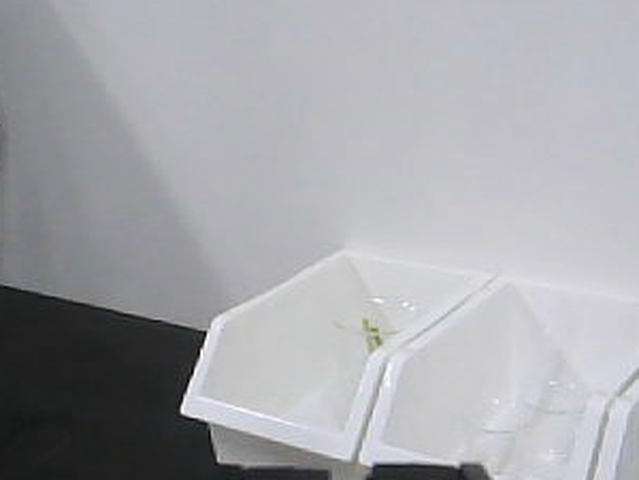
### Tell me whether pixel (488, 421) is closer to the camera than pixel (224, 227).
yes

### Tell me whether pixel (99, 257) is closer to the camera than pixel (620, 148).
no

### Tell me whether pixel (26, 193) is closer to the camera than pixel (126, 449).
no

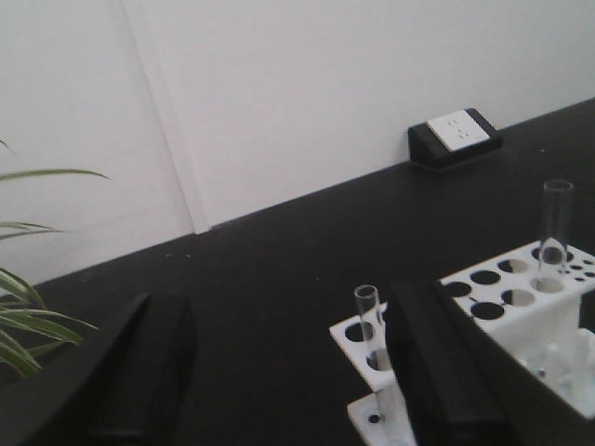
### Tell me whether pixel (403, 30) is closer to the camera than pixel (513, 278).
no

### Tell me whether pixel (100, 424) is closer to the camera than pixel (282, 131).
yes

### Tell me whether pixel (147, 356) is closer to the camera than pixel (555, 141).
yes

